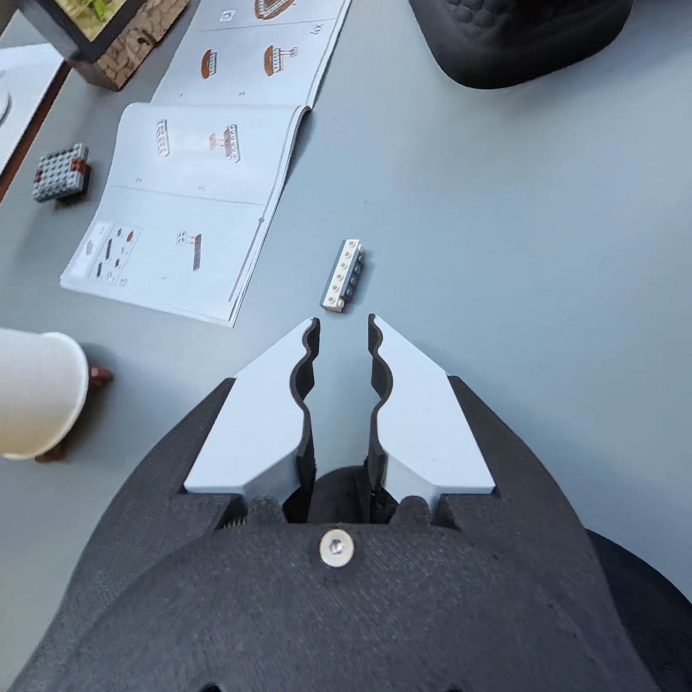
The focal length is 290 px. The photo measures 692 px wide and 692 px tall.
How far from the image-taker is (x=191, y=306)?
0.218 meters

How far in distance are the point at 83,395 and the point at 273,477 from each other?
0.673 ft

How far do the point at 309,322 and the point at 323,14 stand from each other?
32.8 cm

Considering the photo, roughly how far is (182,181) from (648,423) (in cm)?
35.6

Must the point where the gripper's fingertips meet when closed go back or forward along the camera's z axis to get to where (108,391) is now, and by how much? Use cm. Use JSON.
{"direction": "forward", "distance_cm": 6.2}

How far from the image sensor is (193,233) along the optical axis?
0.772 feet

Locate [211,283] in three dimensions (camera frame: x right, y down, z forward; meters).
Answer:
(-0.101, -0.047, 0.219)

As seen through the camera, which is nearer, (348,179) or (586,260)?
(586,260)

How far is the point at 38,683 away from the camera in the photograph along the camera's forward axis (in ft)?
0.132

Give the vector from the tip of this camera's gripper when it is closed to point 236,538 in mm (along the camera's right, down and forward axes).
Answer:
(-19, 48, -101)

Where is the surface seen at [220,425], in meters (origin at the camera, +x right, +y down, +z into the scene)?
(-0.034, 0.021, 0.078)

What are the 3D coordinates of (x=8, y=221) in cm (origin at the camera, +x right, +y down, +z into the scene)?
(-33.9, -12.5, 29.2)

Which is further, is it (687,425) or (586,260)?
(586,260)

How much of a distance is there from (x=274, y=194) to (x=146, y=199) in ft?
0.405

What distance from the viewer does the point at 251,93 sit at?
25.9 cm

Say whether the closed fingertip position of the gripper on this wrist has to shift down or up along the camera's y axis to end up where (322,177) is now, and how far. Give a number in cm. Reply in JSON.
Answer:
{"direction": "up", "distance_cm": 11.5}

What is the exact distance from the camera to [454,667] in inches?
1.51

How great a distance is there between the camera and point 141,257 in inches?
9.46

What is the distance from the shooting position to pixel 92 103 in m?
0.311

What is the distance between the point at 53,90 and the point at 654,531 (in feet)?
2.101

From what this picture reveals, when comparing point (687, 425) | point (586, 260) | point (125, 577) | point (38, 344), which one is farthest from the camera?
point (38, 344)

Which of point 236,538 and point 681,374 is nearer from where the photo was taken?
point 236,538

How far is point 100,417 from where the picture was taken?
0.691 feet

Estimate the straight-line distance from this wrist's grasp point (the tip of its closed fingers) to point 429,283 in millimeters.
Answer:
67

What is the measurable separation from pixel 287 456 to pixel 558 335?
16.4 centimetres

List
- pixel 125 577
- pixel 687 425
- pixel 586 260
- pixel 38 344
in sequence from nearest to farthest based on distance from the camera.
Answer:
pixel 125 577 < pixel 687 425 < pixel 586 260 < pixel 38 344

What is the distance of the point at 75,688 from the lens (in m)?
0.037
